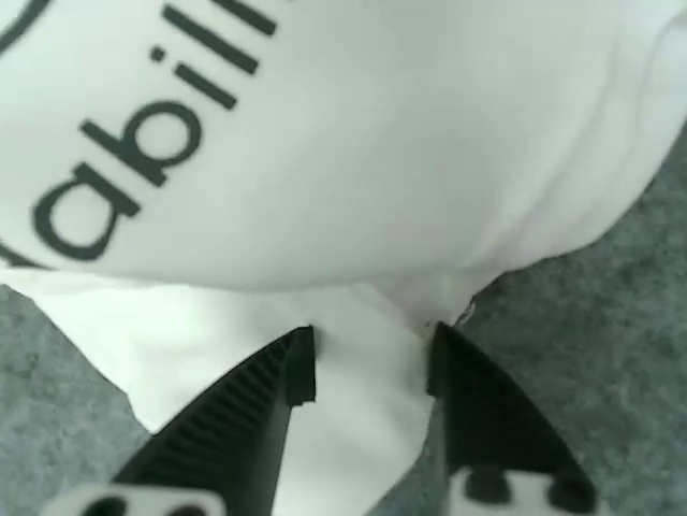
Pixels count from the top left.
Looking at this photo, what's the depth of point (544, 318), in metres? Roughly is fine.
About 0.15m.
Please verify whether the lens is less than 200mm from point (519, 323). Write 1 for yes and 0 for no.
1
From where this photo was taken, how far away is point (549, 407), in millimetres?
Looks like 153mm.
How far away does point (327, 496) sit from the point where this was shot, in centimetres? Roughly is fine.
Depth: 16cm.
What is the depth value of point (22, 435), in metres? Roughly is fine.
About 0.16m from the camera.
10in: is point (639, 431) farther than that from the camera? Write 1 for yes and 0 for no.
0
